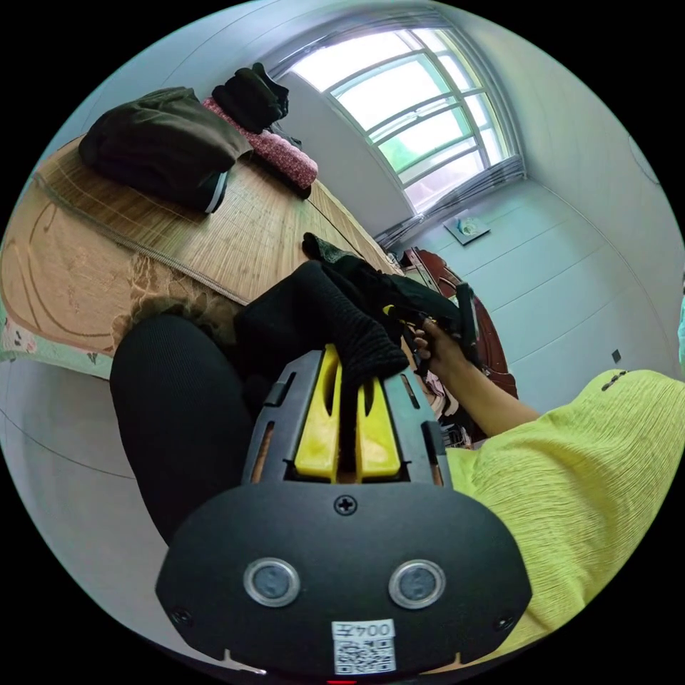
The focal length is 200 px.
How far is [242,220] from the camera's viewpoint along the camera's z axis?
1.103 feet

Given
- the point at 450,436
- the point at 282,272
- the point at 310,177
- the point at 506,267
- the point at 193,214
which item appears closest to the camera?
the point at 193,214

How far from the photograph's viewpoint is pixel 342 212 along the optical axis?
1359mm

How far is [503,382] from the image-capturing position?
4.890 ft

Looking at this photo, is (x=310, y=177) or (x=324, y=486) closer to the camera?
(x=324, y=486)

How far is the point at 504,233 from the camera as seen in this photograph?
1.858m

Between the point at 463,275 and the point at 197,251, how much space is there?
266.1 cm

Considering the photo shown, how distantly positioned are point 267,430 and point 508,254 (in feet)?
9.547

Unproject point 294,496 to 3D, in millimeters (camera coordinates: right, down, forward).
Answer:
(-14, 42, 47)

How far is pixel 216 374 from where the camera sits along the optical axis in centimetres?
18.4

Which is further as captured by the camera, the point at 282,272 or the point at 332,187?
the point at 332,187

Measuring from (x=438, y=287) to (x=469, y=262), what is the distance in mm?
578

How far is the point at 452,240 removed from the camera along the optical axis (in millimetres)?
2328

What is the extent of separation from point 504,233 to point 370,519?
3160 millimetres

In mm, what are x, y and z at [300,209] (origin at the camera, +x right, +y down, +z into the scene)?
(-164, -531, 646)

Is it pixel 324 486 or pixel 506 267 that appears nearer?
pixel 324 486

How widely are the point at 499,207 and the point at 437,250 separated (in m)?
1.252

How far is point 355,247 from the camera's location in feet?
3.485

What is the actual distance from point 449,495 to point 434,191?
11.328ft

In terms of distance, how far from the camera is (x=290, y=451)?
0.210 ft

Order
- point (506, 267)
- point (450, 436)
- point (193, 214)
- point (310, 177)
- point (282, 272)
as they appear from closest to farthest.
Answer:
point (193, 214), point (282, 272), point (310, 177), point (450, 436), point (506, 267)

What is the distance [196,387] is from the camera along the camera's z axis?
15.8cm

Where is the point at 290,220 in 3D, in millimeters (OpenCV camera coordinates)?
(-163, -389, 524)
